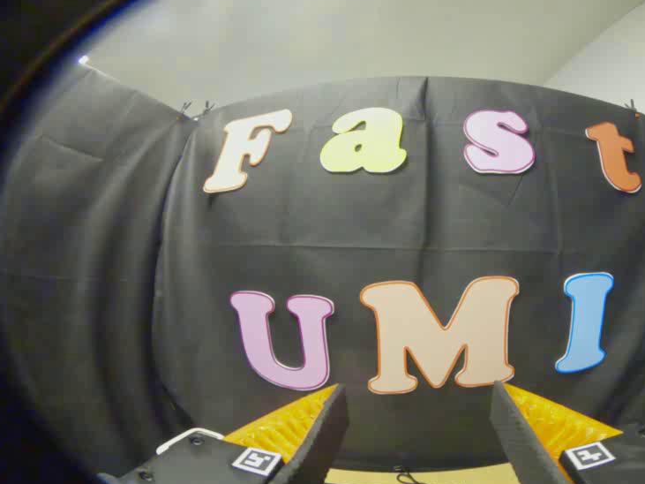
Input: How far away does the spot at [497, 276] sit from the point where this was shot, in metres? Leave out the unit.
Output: 0.531
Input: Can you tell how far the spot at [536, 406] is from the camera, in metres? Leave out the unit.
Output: 0.074
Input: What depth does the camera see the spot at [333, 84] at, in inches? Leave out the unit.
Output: 31.3
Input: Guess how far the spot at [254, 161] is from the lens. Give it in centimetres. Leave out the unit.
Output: 81.3
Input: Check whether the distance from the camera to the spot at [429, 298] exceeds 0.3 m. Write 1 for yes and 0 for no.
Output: 1
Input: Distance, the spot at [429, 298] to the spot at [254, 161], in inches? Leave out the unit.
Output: 25.4
